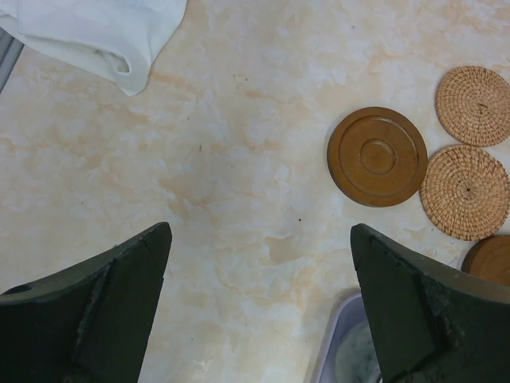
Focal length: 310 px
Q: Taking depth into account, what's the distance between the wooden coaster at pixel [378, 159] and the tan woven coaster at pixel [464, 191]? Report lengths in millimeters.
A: 105
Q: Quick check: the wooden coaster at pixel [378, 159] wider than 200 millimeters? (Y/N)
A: N
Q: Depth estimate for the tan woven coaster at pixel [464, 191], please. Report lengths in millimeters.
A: 342
